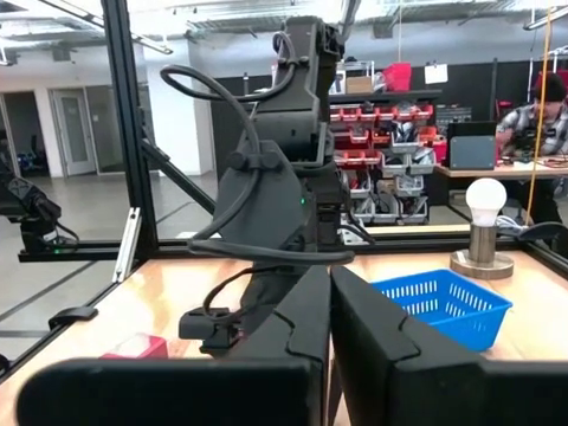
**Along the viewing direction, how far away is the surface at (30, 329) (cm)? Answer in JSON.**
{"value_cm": 217.5}

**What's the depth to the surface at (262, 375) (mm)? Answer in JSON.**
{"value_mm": 34}

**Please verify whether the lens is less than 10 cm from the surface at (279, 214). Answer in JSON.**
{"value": false}

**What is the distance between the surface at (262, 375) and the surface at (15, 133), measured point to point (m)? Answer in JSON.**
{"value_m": 5.672}

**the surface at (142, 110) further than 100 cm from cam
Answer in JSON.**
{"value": false}

